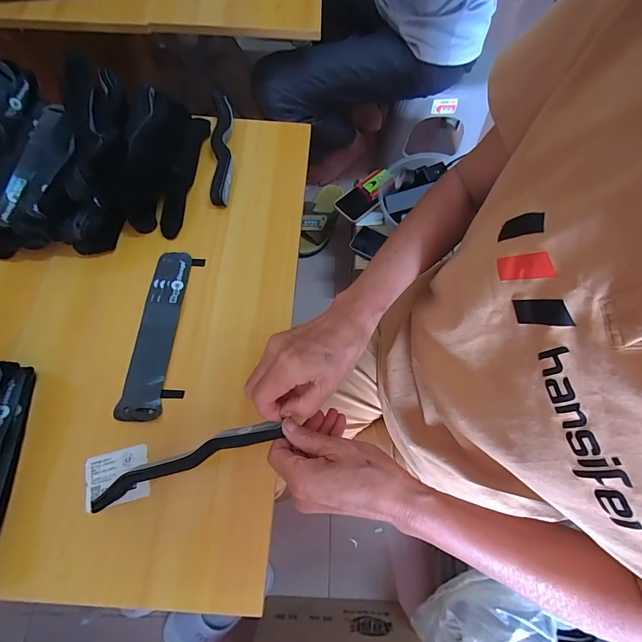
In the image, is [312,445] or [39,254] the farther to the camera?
[39,254]

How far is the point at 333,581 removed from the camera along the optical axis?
2.480 feet

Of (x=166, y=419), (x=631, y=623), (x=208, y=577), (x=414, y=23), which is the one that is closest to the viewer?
(x=631, y=623)

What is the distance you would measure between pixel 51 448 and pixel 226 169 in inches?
14.92

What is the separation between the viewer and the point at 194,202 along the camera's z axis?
17.67 inches

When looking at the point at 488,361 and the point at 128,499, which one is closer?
the point at 488,361

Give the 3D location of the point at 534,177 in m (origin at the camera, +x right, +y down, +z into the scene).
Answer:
(0.136, -0.091, 0.214)

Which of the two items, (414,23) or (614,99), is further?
(414,23)

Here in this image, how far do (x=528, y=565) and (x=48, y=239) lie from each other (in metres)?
0.548

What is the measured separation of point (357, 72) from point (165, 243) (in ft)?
1.880

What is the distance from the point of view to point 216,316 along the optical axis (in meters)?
0.415

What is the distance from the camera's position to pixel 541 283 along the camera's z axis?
193 mm

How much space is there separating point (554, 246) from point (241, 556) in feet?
1.153

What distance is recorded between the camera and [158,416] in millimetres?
352

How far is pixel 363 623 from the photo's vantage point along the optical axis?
625mm

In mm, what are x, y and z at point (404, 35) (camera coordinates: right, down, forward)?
(177, -600, 711)

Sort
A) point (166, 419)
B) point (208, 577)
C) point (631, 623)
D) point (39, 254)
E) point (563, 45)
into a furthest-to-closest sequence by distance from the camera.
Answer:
point (39, 254)
point (166, 419)
point (208, 577)
point (631, 623)
point (563, 45)

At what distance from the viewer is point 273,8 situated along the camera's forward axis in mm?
674

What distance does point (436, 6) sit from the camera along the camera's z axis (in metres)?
0.666

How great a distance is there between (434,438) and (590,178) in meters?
0.257

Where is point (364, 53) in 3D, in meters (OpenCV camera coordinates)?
(0.091, -0.557, 0.705)

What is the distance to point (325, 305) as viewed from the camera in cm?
92.8

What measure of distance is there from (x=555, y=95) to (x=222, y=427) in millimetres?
377
